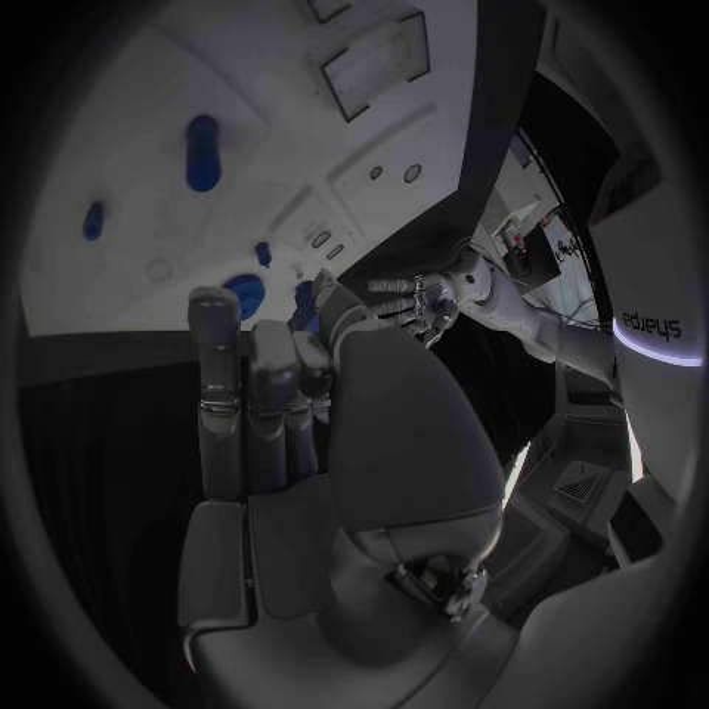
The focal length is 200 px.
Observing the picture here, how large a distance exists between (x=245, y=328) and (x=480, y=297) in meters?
0.458

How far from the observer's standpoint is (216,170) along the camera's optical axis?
0.199ft

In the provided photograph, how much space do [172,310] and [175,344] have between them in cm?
8.1

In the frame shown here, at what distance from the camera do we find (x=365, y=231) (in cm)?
24.3

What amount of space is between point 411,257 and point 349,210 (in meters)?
0.261

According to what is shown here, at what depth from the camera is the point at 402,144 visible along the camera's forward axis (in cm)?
13.9

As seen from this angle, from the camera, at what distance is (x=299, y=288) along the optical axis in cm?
28.5

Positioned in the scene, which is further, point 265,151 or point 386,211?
point 386,211

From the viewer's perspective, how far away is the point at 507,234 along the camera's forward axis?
114.7cm

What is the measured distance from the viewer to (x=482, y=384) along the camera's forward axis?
113.2 cm

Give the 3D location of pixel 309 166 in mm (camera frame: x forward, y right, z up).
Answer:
(133, -32, 122)

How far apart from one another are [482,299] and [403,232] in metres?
0.215

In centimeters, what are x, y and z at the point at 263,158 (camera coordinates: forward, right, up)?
(10.8, -6.1, 11.1)

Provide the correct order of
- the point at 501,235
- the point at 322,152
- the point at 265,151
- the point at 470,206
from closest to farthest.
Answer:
the point at 265,151
the point at 322,152
the point at 470,206
the point at 501,235

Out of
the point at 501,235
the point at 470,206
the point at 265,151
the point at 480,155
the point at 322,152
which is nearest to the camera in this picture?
the point at 265,151

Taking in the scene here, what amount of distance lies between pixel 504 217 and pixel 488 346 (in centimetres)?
75.5

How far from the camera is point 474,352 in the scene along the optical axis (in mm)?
1158

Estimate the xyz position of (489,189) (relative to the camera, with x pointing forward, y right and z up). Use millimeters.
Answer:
(278, 272, 254)

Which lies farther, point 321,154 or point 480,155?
point 480,155

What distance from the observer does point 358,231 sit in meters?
0.237

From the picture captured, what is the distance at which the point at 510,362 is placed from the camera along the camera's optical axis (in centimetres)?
109.5

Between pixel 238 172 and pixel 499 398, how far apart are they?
1.522 metres

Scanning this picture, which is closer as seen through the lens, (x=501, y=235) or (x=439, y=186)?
(x=439, y=186)
